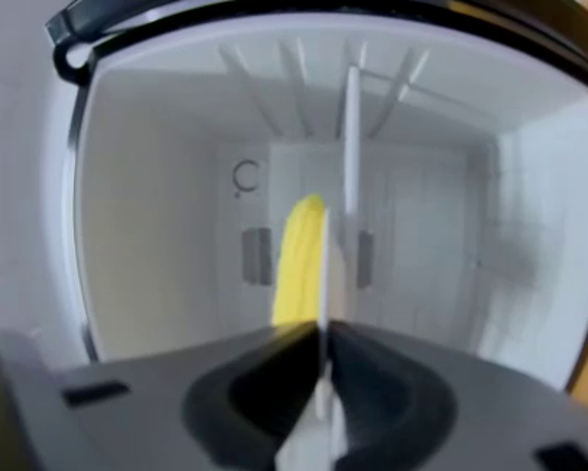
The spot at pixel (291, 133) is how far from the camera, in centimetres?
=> 25.3 cm, roughly.
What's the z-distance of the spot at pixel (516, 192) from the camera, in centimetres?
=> I'd estimate 16.5 cm.
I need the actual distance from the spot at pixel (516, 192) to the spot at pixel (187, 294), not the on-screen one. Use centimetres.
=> My estimate is 39.6 cm.
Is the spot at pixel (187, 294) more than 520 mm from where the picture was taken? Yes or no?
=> No.
